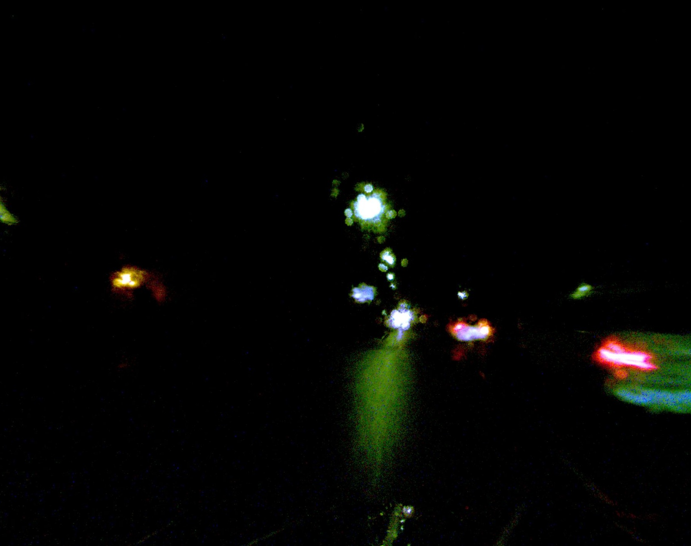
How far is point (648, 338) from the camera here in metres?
3.85

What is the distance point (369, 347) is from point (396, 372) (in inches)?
291

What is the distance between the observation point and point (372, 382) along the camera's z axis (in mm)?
8770

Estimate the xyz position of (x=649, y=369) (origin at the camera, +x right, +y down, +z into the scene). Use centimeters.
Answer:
(349, 107, 375)

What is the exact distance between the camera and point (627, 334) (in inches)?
189

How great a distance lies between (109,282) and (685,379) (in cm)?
3765

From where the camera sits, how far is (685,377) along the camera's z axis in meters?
3.48

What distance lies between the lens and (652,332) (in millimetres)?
3816

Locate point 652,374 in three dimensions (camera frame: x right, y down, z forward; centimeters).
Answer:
(350, 112, 370)

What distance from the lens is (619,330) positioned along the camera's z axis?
469 centimetres

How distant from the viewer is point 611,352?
4.53m

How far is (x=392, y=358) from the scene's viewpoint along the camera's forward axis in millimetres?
13090

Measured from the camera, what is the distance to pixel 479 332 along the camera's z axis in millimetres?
18163

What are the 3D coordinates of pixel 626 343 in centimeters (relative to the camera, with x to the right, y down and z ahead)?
(358, 85, 423)
